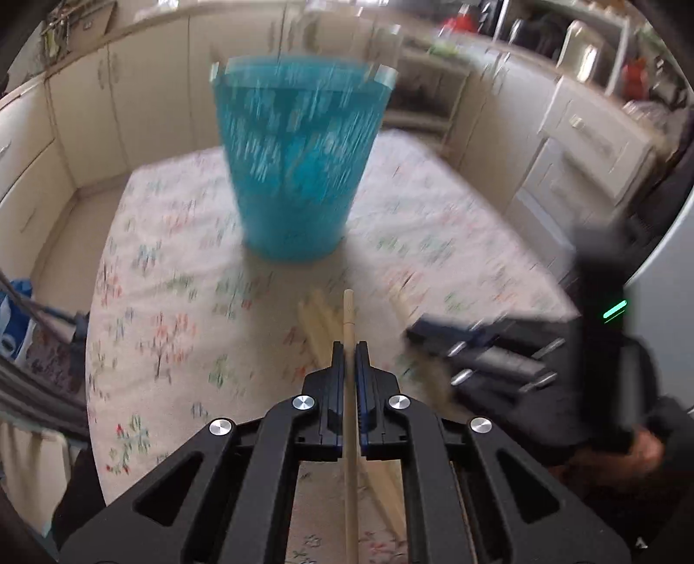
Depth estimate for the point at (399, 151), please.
It's roughly 0.412 m from the lens.
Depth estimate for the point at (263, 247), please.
It's roughly 0.224 m from the lens.
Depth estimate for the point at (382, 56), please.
It's roughly 0.754 m from the lens.
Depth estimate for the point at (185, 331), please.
It's roughly 0.174 m from the lens.
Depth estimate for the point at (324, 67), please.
It's roughly 0.107 m from the lens.
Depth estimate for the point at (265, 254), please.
It's roughly 0.230 m from the lens.
